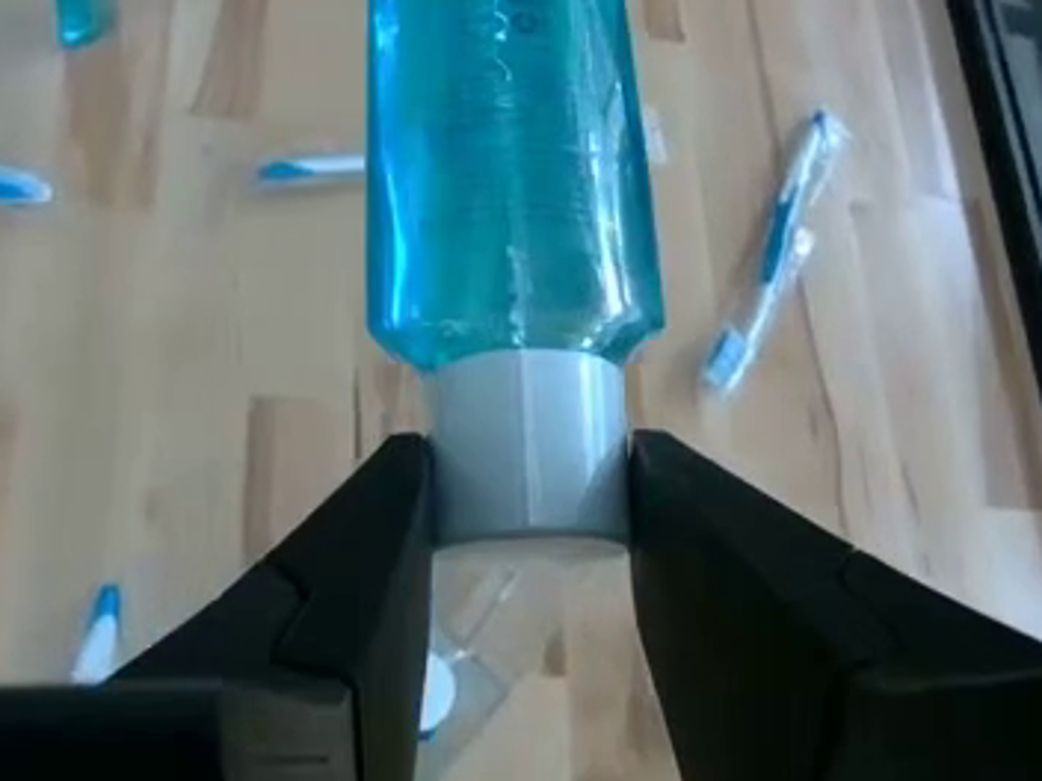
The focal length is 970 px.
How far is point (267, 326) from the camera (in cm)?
41.0
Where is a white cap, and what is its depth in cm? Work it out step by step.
Pixel: (528, 403)
Edges: (434, 449), (626, 445)
Size in the image = sqrt((626 - 434)^2 + (449 - 445)^2) = 192 px
True size: about 2.1 cm
Distance from the camera = focal length * true size / size in the image = 970 * 2.1 / 192 = 10.6 cm
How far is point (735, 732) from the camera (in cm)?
7.6
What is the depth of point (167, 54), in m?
0.442
